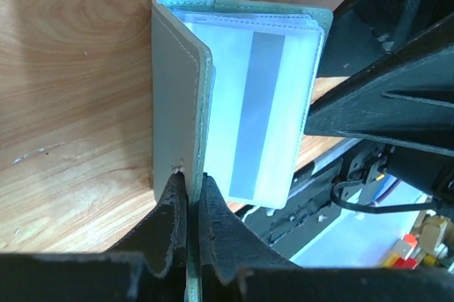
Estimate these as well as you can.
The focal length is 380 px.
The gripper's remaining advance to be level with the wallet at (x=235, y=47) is 5 centimeters.
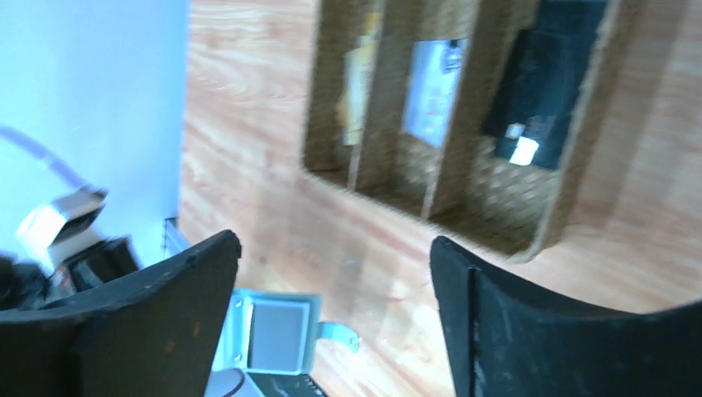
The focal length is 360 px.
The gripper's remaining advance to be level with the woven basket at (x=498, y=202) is 11 centimeters.
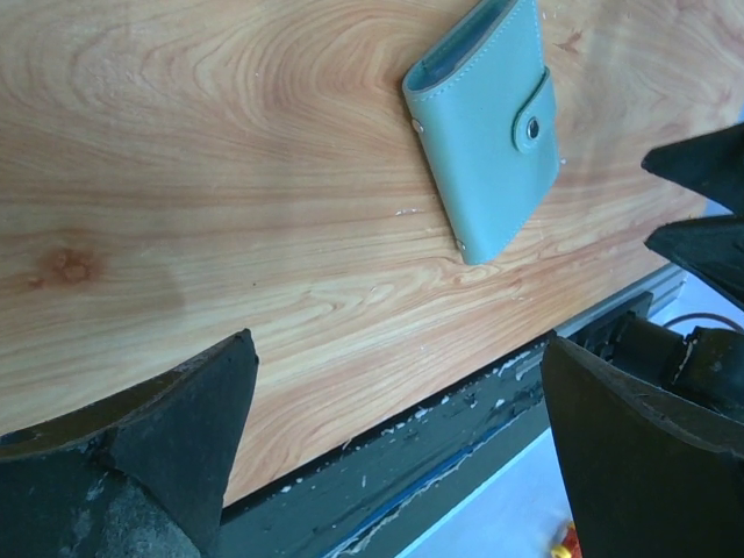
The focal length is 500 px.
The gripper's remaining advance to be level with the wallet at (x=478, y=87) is 10 centimeters.
